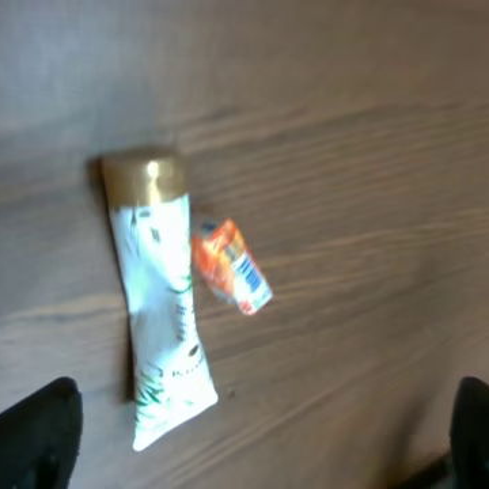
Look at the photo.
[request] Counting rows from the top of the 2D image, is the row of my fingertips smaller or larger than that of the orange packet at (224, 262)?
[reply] larger
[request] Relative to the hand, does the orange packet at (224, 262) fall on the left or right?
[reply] left
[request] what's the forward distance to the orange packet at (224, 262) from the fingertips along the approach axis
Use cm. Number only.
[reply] 18.8
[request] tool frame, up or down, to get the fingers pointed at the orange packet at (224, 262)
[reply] down
